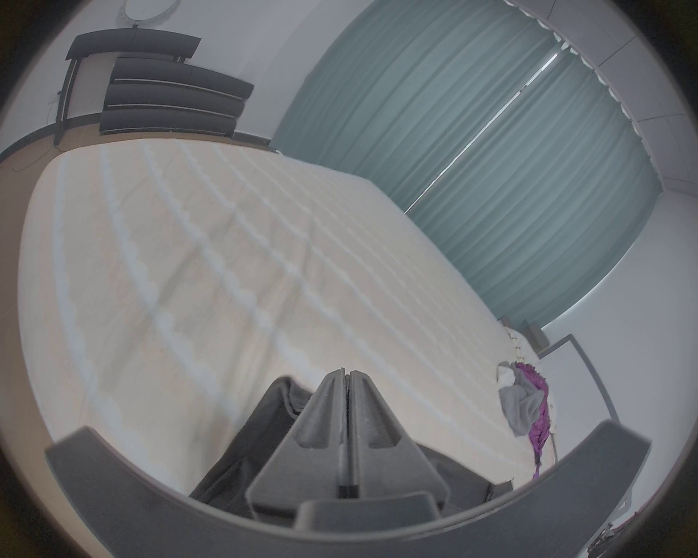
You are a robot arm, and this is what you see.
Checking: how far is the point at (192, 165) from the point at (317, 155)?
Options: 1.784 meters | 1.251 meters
1.784 meters
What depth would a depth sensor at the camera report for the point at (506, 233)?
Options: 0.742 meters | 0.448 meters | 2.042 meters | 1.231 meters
1.231 meters
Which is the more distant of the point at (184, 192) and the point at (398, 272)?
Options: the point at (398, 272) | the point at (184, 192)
the point at (398, 272)
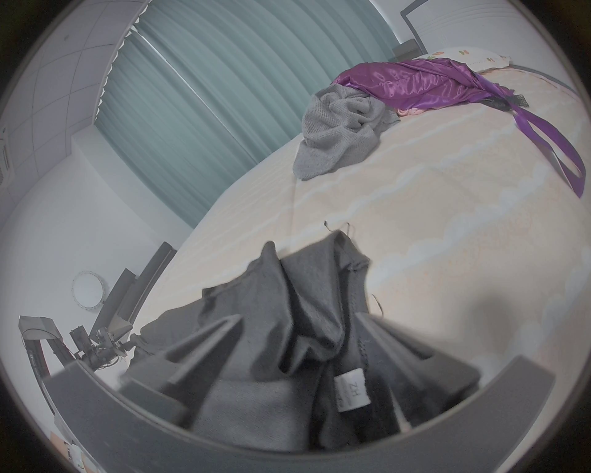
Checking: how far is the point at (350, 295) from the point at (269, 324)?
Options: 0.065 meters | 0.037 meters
0.065 meters
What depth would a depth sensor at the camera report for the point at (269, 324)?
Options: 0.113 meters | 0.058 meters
0.113 meters
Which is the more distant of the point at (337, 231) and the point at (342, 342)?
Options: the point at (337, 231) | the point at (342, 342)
the point at (337, 231)
